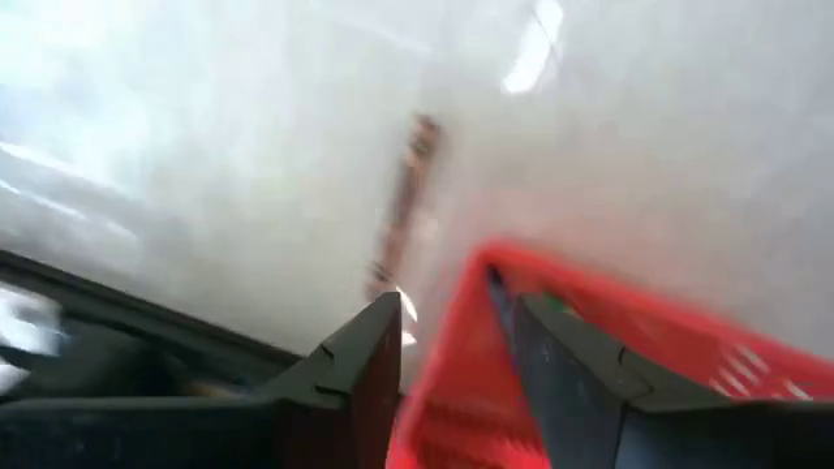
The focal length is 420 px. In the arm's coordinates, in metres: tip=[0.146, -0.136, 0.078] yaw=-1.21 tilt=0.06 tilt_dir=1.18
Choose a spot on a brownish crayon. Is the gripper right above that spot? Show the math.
Brownish crayon: at (407, 196)
Going straight down, the gripper lands at: (451, 218)
Error right in the image ≈ -0.021 m
Error up in the image ≈ 0.010 m
Image right, in the arm's axes = (cos(yaw), sin(yaw)) = (cos(-1.21), sin(-1.21)) = (0.353, -0.936)
Image up, in the arm's axes = (-sin(yaw), cos(yaw)) = (0.936, 0.353)
Move = error right × image right + error up × image up = -0.021 × (0.353, -0.936) + 0.010 × (0.936, 0.353) = (0.002, 0.023) m
New position = tip + move = (0.146, -0.136) + (0.002, 0.023) = (0.148, -0.113) m
Distance to move = √(0.002² + 0.023²) = 0.023 m
Lined up (within 0.02 m)? 0.023 ≥ 0.02, so no
